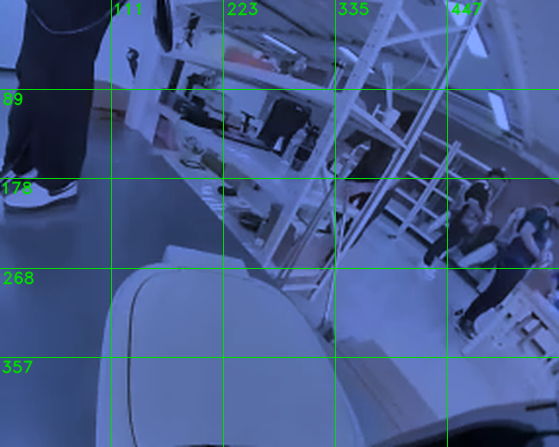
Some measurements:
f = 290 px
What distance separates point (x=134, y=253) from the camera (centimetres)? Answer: Close to 92 cm.
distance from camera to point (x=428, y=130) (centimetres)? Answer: About 579 cm from the camera.
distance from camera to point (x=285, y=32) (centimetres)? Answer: Depth: 200 cm.
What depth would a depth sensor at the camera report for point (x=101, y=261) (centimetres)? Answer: 81 cm from the camera.
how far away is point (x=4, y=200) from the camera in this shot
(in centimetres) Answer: Depth: 78 cm.
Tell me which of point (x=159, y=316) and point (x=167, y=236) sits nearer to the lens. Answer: Going with point (x=159, y=316).
